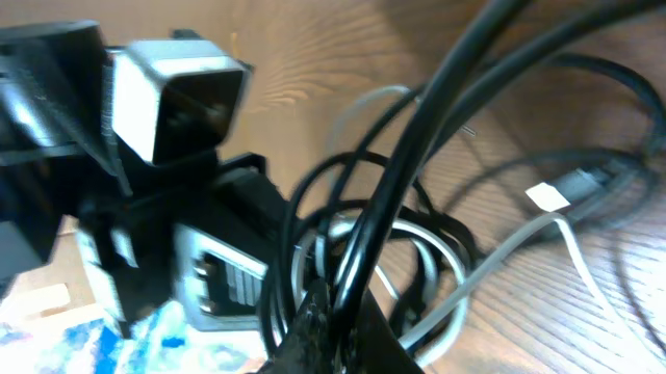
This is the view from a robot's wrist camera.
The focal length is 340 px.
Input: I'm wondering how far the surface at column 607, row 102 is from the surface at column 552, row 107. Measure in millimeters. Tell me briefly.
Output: Around 23 mm.
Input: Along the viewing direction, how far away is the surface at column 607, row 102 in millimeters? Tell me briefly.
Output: I'd say 142 mm.
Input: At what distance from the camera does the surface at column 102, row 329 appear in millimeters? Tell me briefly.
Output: Roughly 887 mm from the viewpoint.
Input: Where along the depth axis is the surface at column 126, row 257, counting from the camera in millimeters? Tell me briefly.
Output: Depth: 134 mm.
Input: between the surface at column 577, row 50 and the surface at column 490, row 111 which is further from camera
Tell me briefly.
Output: The surface at column 490, row 111 is further away.
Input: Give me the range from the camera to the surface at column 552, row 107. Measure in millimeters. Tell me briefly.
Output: The camera is 163 mm from the surface at column 552, row 107.
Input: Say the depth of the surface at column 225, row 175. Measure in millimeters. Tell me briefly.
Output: Close to 178 mm.
